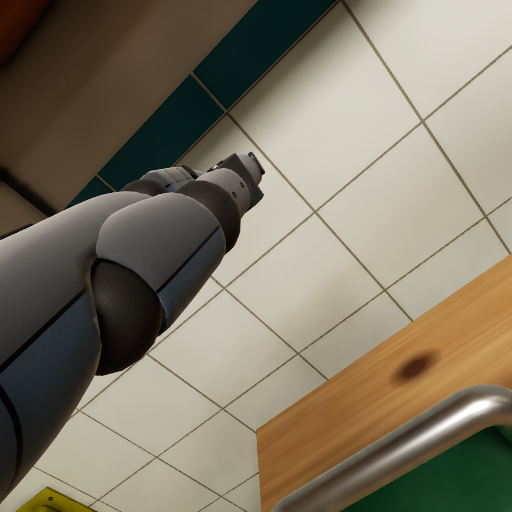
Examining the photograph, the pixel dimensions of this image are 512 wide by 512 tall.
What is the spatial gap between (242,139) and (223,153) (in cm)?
2.6

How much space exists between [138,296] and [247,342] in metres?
0.474

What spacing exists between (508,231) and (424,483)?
40.3 cm

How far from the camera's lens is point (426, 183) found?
0.446 meters

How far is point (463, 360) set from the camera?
0.377 metres

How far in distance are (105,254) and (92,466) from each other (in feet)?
2.272

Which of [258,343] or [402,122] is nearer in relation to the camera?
[402,122]

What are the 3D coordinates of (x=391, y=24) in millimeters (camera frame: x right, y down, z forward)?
(134, -229, 373)

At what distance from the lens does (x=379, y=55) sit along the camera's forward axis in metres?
0.385

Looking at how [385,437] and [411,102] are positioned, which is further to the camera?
[411,102]

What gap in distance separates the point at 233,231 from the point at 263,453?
1.511 ft

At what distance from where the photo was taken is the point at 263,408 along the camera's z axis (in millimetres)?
587

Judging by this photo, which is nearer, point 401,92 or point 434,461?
point 434,461

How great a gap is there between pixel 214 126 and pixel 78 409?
461mm

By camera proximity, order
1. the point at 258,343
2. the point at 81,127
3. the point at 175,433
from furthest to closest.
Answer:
the point at 175,433 > the point at 258,343 > the point at 81,127

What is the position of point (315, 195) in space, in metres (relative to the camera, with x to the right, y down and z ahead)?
(0.070, -0.071, 0.444)

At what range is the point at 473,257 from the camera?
492 millimetres

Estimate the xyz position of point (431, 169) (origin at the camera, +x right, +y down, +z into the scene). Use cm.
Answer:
(20.4, -10.1, 43.9)

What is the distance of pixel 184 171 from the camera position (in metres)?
0.147

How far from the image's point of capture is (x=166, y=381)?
1.812ft

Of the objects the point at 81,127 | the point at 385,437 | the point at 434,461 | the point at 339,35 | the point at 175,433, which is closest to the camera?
the point at 385,437

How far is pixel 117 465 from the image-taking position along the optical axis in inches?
24.57

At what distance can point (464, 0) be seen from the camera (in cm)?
36.8
